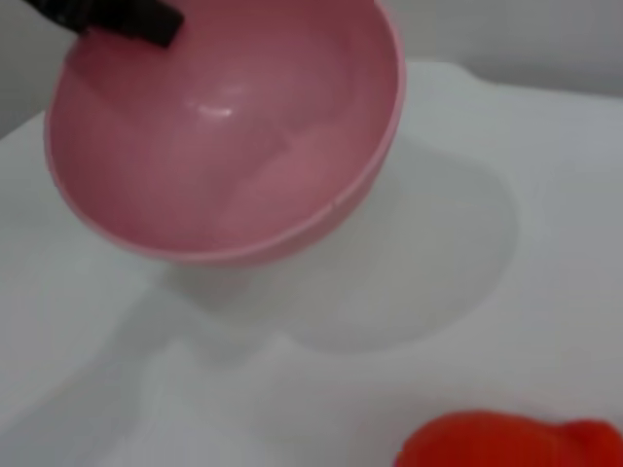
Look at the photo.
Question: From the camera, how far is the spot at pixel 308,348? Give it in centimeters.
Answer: ~28.5 centimeters

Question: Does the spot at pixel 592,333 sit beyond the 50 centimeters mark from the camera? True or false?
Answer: False

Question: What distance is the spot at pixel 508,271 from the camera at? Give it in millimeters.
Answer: ~287 millimeters

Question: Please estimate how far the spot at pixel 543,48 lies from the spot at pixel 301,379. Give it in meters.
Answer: ~0.285 meters

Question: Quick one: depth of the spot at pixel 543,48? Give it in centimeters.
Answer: ~40.5 centimeters

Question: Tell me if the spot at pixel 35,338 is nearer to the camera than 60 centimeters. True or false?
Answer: True

